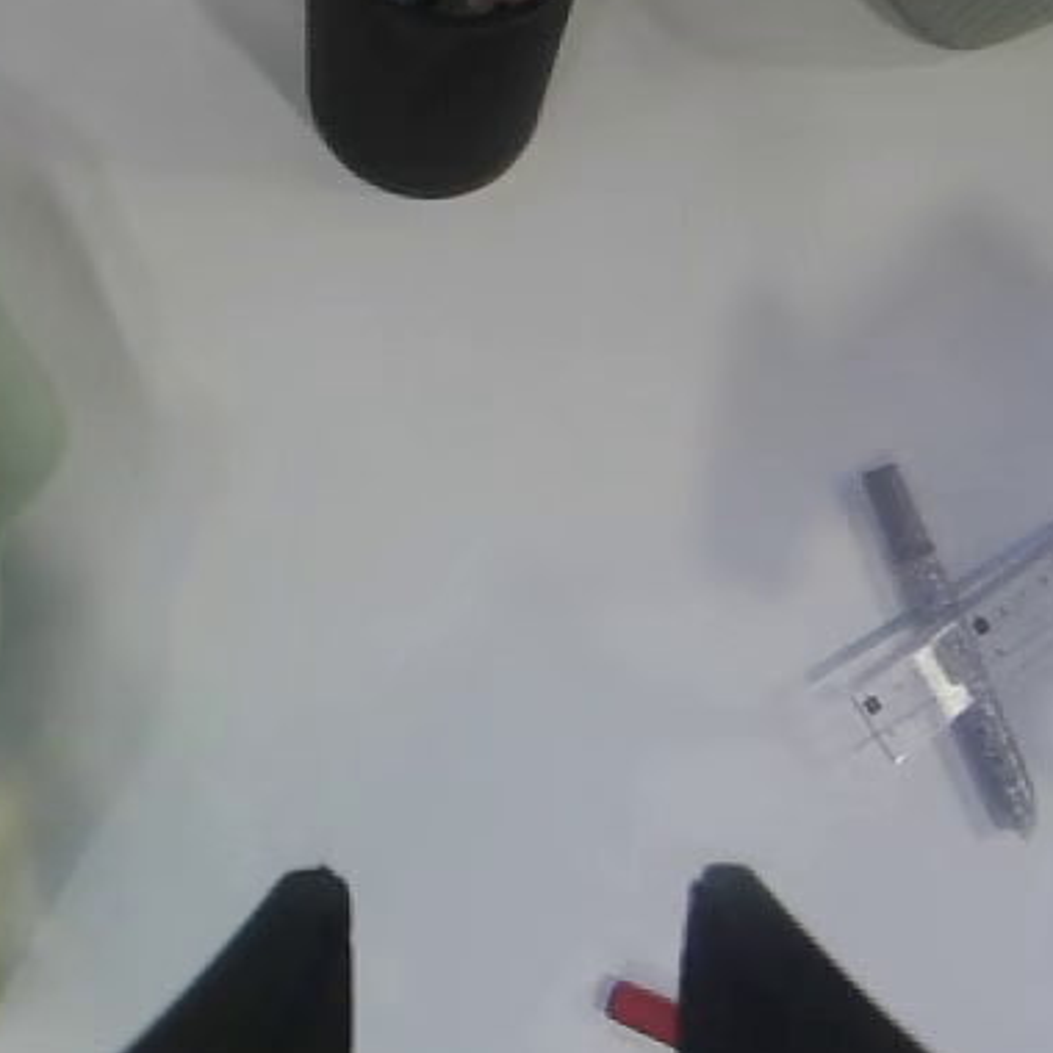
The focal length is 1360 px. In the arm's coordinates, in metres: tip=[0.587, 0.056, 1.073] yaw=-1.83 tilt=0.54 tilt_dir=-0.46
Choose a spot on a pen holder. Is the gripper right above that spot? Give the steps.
Pen holder: at (422, 95)
Going straight down, the gripper lands at: (383, 858)
Error right in the picture ≈ 0.003 m
Error up in the picture ≈ 0.221 m
Picture right, in the arm's axes = (cos(yaw), sin(yaw)) = (cos(-1.83), sin(-1.83)) = (-0.256, -0.967)
Picture up, in the arm's axes = (-sin(yaw), cos(yaw)) = (0.967, -0.256)
Move = error right · picture right + error up · picture up = 0.003 · (-0.256, -0.967) + 0.221 · (0.967, -0.256) = (0.213, -0.059) m
Goal = tip + move = (0.587, 0.056) + (0.213, -0.059) = (0.800, -0.003) m
Distance to move = √(0.213² + (-0.059)²) = 0.221 m
Lined up (within 0.02 m)? 0.221 ≥ 0.02, so no
